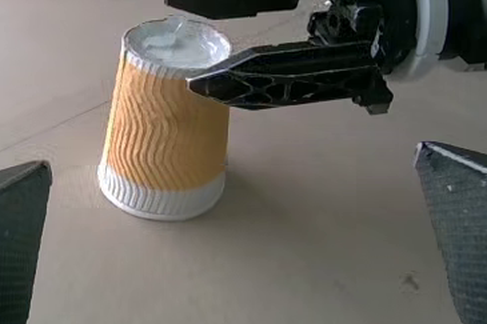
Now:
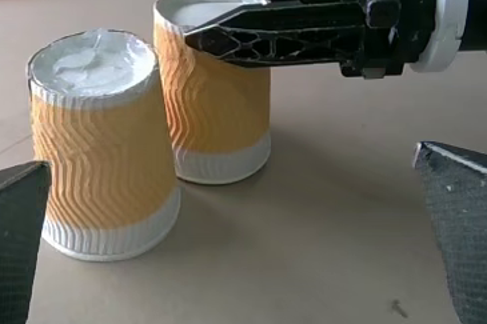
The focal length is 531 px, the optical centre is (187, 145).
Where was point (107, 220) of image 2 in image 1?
[168, 183]
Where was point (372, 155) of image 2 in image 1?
[387, 159]
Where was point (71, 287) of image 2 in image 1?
[131, 239]
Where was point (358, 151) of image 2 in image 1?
[374, 155]
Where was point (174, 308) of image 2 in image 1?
[220, 264]
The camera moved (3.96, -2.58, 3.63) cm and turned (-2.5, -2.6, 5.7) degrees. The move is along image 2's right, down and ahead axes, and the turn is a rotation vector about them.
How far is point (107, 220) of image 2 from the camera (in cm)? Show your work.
In image 1: (168, 183)
Lens distortion: small
Corrected for the turn = (168, 183) rotated by (2.5, 2.6, -5.7) degrees = (195, 160)
Shift in x = 195 − 107 = 88 px
Pixels from centre = 195 − 187 = 8 px
Depth = (focal length × move right − pixels from centre × move ahead) / shift = (531 × 3.96 − 8 × 3.63) / 88 = (2102.76 − 29.04) / 88 = 2073.72 / 88 = 23.6 cm
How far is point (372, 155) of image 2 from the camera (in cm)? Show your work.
In image 1: (387, 159)
Lens distortion: small
Corrected for the turn = (387, 159) rotated by (2.5, 2.6, -5.7) degrees = (414, 114)
Shift in x = 414 − 372 = 42 px
Pixels from centre = 414 − 187 = 227 px
Depth = (focal length × move right − pixels from centre × move ahead) / shift = (531 × 3.96 − 227 × 3.63) / 42 = (2102.76 − 824.01) / 42 = 1278.75 / 42 = 30.4 cm
